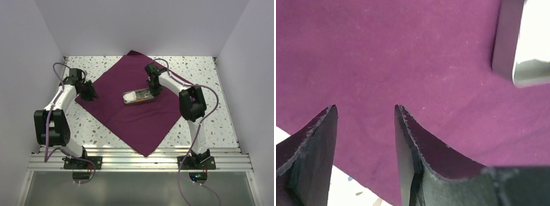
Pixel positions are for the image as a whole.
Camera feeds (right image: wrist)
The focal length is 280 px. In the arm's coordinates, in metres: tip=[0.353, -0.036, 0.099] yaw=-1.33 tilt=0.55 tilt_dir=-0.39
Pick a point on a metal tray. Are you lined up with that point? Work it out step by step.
Metal tray: at (536, 36)
Spot straight below the gripper: (333, 53)
Offset right in the image ~ 0.203 m
Offset up in the image ~ -0.002 m
Image right, in the arm's axes = (cos(yaw), sin(yaw)) = (cos(-1.33), sin(-1.33)) = (0.238, -0.971)
Image up, in the arm's axes = (-sin(yaw), cos(yaw)) = (0.971, 0.238)
Move = offset right * image right + offset up * image up = 0.203 * (0.238, -0.971) + (-0.002) * (0.971, 0.238) = (0.046, -0.198) m
Goal = tip + move = (0.353, -0.036) + (0.046, -0.198) = (0.399, -0.234) m
Length of the move = sqrt(0.046**2 + (-0.198)**2) = 0.203 m
Lined up (within 0.02 m)? 0.203 >= 0.02, so no
